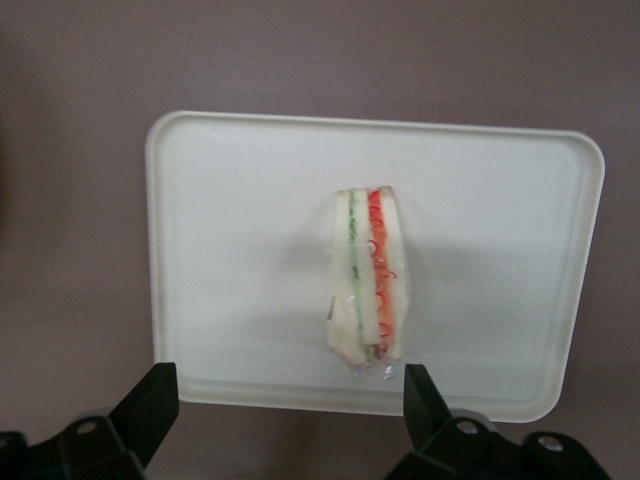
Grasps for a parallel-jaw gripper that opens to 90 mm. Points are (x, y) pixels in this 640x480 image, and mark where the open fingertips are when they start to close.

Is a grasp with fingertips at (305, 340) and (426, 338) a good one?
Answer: Yes

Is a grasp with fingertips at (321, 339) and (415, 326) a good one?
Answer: Yes

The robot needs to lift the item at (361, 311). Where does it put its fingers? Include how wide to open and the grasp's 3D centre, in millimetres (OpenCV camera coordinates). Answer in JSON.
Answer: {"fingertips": [[326, 307], [418, 312]], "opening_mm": 66, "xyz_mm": [36, 47, 279]}

